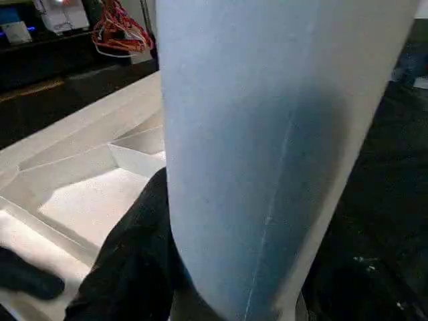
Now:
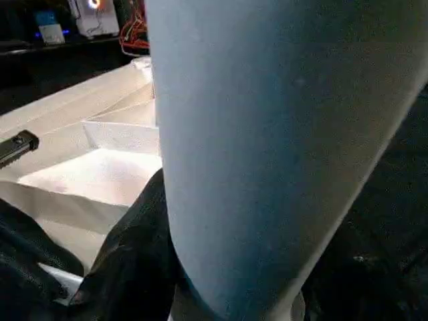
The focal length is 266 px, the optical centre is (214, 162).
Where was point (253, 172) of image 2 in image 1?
out of view
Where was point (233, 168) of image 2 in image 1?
out of view
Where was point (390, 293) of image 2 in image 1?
on the gripper
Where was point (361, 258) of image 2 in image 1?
on the gripper
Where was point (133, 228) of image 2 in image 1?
on the gripper
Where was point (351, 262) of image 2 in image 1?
on the gripper
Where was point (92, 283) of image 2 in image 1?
on the gripper
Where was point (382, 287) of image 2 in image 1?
on the gripper
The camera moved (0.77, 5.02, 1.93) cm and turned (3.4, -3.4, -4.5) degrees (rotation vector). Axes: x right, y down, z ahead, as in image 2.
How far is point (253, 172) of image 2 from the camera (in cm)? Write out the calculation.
In image 1: out of view, so can't triangulate
Depth ~ 4.9 cm
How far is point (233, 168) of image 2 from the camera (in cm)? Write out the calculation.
In image 1: out of view, so can't triangulate
Depth ~ 5.0 cm
